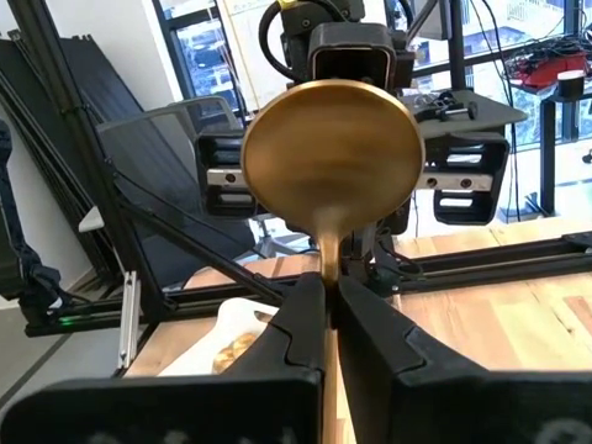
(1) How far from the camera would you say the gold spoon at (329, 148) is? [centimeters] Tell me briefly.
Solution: About 10.9 centimetres from the camera.
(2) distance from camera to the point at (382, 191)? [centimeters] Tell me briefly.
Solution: Roughly 11.2 centimetres.
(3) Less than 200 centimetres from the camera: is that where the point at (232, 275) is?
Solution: yes
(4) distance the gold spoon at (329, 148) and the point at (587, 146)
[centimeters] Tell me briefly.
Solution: Around 388.3 centimetres, point to point.
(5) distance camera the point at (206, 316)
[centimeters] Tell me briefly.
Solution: It's roughly 69.2 centimetres from the lens.
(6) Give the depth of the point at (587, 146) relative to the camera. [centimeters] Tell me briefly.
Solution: Somewhere near 315.7 centimetres.
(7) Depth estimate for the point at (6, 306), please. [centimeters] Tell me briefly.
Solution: I'd estimate 287.9 centimetres.
